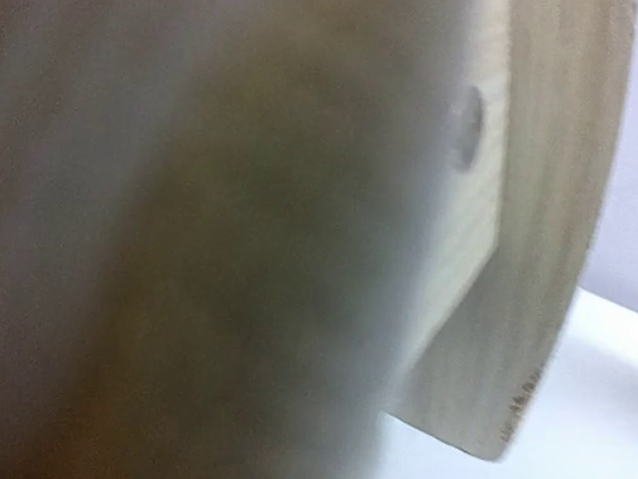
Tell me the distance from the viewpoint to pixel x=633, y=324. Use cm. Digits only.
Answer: 35.3
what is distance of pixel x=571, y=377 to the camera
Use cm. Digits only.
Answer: 29.0
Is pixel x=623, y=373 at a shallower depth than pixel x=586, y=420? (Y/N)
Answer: N
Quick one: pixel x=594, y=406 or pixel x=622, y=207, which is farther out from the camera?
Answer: pixel x=622, y=207
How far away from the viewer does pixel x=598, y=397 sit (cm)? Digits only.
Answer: 26.8
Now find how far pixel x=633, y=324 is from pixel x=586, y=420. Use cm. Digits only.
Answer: 17.0
